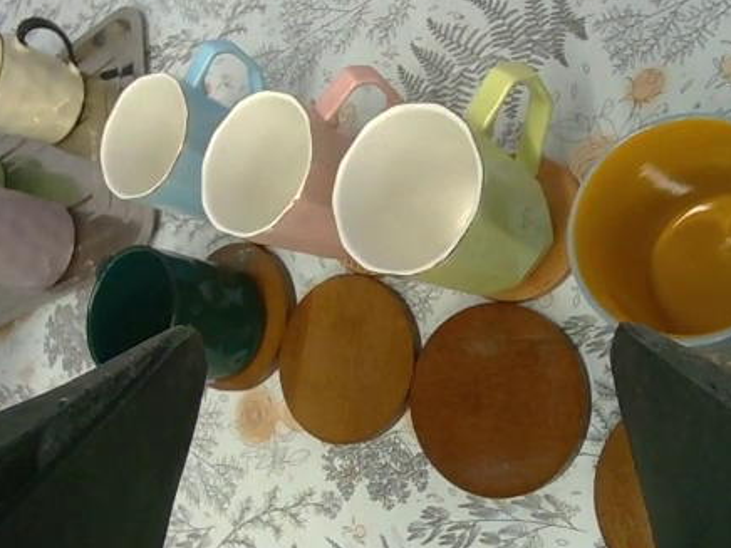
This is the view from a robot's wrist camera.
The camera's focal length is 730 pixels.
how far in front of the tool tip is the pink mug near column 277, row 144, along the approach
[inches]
Roughly 8.9 in
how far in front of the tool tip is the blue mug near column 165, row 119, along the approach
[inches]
Roughly 10.9 in
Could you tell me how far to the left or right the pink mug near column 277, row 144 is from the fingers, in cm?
Left 7.5 cm
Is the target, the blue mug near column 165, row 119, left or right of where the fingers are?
Left
